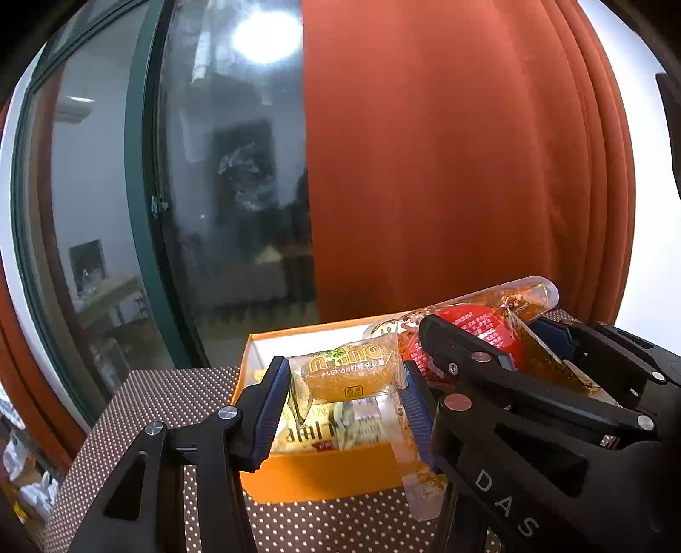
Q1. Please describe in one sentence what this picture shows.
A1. A black gripper holds a small wrapped package above an open orange box containing other packets on a polka-dotted surface, with another clear package nearby and a dark-framed window and a reddish-orange curtain behind.

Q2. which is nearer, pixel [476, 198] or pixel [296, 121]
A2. pixel [476, 198]

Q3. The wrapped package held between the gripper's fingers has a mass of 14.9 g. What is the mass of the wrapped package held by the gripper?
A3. The wrapped package held by the gripper has a mass of 14.9 g.

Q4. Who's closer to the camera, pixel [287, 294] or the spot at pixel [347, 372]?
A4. the spot at pixel [347, 372]

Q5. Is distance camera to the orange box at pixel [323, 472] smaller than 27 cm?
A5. yep

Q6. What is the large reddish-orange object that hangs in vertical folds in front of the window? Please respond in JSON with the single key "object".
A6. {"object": "curtain"}

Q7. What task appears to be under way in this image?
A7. A gripper appears to be moving a wrapped package into or out of an open box.

